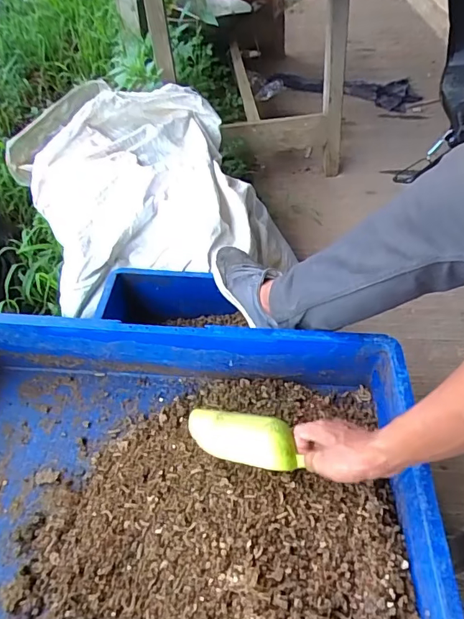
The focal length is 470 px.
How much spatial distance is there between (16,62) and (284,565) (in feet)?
6.54

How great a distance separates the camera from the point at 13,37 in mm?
1788

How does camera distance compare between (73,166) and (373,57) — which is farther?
(373,57)

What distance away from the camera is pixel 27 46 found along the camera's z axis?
1.80 meters

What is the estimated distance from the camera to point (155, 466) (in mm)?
635

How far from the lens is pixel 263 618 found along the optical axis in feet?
1.53

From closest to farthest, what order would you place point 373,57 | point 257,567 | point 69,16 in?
point 257,567, point 69,16, point 373,57

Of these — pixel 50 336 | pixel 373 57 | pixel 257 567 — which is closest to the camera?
pixel 257 567

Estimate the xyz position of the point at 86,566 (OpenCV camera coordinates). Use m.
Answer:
(-0.170, 0.301, 0.553)

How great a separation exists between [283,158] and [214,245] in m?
0.76

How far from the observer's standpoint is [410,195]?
0.50 meters

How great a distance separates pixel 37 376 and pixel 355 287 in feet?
1.72

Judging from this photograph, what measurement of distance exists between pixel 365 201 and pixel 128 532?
1.18m

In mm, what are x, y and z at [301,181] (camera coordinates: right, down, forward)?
(224, -414, 1508)

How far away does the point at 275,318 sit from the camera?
0.75 meters

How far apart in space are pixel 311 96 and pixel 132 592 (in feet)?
6.49

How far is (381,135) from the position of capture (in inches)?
66.22

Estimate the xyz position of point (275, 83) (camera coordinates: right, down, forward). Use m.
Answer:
(0.180, -0.927, 1.908)

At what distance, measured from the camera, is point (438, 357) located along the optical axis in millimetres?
1017

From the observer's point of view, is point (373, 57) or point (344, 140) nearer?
point (344, 140)

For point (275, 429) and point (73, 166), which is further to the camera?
point (73, 166)

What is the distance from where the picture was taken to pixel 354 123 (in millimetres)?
1754

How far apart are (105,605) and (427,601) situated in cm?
34.6
